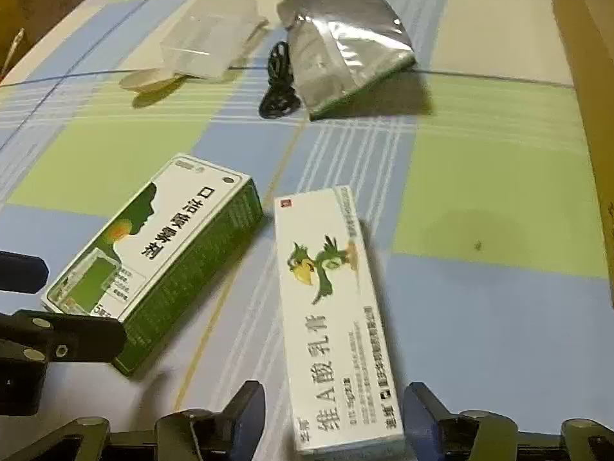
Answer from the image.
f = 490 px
Planning a pinch grasp on the white cream box: how wide is it? Approx. 35 mm
